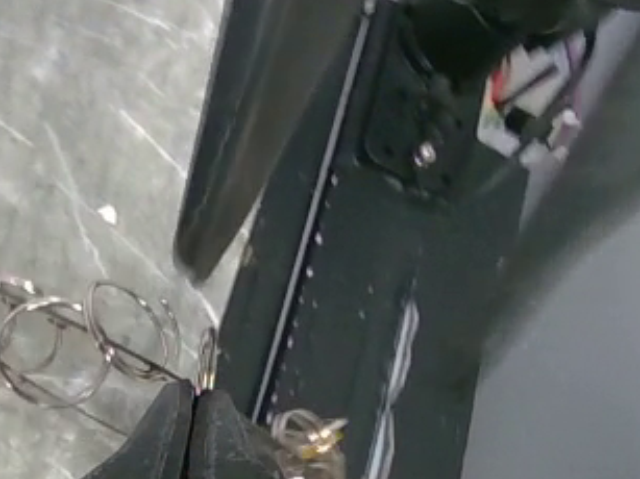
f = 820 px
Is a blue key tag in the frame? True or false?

False

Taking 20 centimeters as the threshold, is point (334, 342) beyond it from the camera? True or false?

True

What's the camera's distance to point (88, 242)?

About 39.3 centimeters

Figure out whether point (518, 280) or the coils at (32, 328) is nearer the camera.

Point (518, 280)

